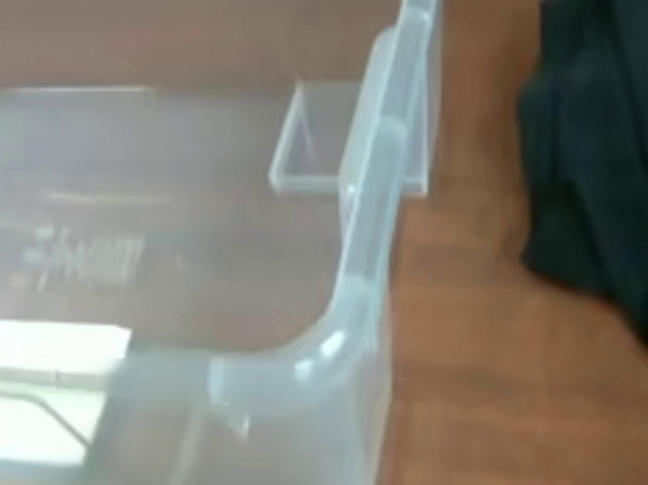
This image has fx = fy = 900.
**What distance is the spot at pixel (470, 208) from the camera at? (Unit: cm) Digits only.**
40.3

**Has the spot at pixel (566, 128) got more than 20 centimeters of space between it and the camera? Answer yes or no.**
Yes.

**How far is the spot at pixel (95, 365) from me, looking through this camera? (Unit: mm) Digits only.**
216

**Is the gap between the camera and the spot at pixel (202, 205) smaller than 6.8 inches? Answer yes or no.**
No.

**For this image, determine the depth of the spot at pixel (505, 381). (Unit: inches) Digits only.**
13.5

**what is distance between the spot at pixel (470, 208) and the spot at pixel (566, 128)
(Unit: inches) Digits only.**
2.2

